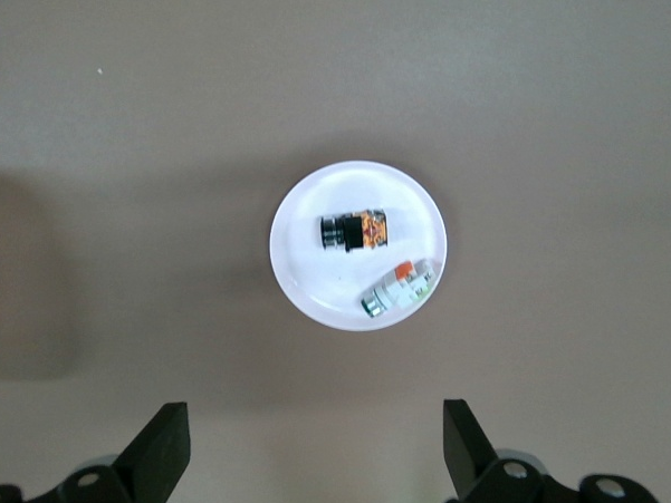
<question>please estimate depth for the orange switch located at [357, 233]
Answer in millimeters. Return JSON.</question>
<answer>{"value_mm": 432}</answer>
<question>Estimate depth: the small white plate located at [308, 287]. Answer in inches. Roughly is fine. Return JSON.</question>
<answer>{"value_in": 19}</answer>
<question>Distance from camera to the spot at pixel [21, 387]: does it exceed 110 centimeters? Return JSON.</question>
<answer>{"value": false}</answer>
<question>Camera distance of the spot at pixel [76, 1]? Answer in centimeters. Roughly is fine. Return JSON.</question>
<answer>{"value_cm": 41}</answer>
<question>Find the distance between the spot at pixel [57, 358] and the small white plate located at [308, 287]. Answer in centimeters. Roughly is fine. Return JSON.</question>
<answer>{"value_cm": 33}</answer>
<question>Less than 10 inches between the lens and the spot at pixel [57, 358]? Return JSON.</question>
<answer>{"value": false}</answer>
